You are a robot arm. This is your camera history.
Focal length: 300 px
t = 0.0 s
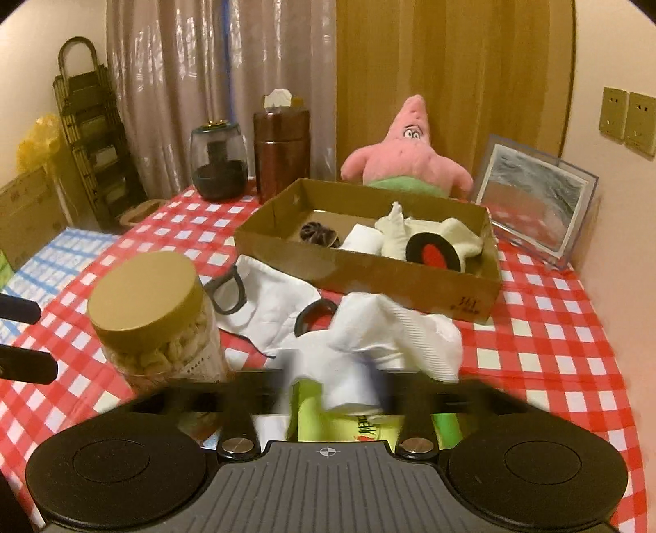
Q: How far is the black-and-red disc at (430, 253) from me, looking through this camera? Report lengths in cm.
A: 36.4cm, roughly.
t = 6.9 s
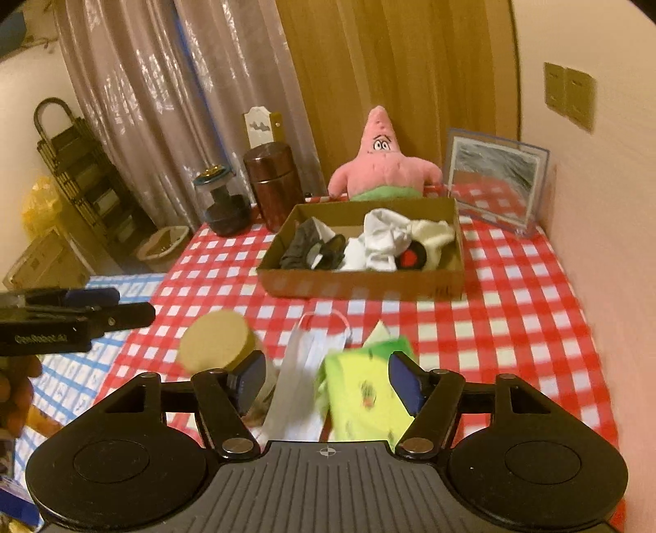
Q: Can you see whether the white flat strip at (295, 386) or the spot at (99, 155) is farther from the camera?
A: The spot at (99, 155), by depth.
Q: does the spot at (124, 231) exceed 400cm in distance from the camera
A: no
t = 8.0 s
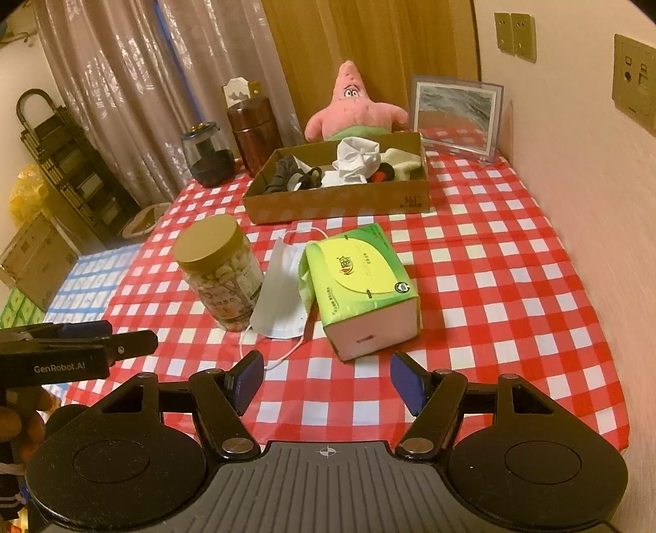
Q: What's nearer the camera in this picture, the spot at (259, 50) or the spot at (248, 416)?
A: Closer: the spot at (248, 416)
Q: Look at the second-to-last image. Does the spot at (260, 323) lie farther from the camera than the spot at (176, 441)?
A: yes
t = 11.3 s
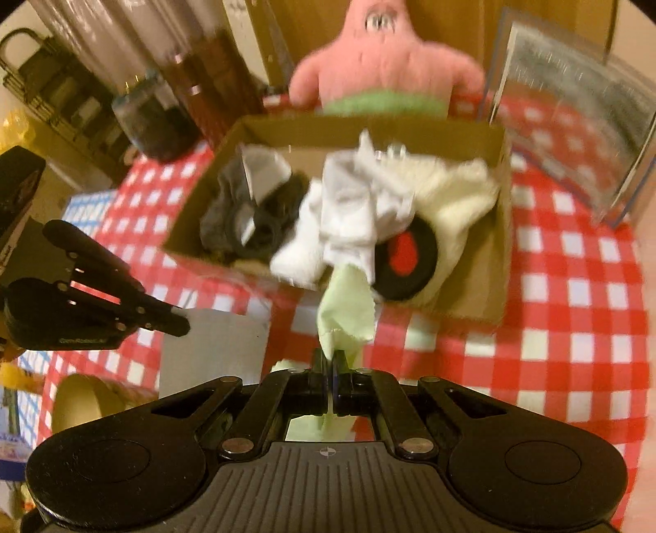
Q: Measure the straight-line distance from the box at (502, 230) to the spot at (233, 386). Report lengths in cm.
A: Roughly 23.3cm.
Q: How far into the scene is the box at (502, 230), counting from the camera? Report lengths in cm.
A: 22.2cm or so.
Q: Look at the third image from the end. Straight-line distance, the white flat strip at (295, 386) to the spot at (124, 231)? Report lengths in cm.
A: About 228.5cm apart.
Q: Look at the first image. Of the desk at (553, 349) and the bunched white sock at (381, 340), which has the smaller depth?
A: The bunched white sock is closer.
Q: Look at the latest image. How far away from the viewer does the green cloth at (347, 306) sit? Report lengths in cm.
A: 15.5cm, roughly.
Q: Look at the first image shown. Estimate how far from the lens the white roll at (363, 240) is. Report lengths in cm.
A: The camera is 42.9cm from the white roll at (363, 240).
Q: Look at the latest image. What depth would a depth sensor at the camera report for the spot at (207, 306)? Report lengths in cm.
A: About 33.6cm from the camera.
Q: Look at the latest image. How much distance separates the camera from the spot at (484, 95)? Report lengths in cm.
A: It's 28.4cm away.
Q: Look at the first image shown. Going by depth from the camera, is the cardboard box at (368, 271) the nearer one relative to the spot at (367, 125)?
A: yes
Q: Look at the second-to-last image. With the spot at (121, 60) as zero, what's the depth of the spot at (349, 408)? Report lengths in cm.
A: Looks like -85.8cm.
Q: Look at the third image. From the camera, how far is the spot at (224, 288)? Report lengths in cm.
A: The camera is 36.0cm from the spot at (224, 288).
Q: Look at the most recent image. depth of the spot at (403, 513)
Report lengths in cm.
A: 3.8cm.
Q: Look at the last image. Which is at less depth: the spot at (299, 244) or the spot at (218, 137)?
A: The spot at (299, 244) is closest.
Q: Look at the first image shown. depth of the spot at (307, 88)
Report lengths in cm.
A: Close to 129.8cm.
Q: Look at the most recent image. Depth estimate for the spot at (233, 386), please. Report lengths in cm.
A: It's 8.3cm away.
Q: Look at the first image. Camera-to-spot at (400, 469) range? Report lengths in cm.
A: It's 5.0cm away.
